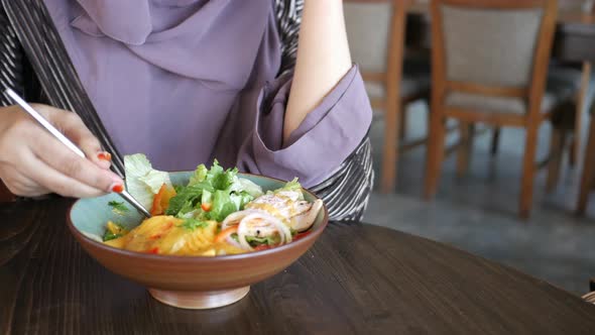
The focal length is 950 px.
the yellow food in bowl at [173, 238] observed depth = 75.1 cm.
camera depth of the bowl at [186, 268] = 71.5 cm.
point-to-point distance the salad at [208, 213]–the bowl rim at [206, 259] = 9.1 cm.
the sliced onion at [266, 222] z-depth = 78.5 cm.
the surface at [312, 148] depth (from camera) = 94.8 cm.
the bowl foot z distance from camera = 77.5 cm.
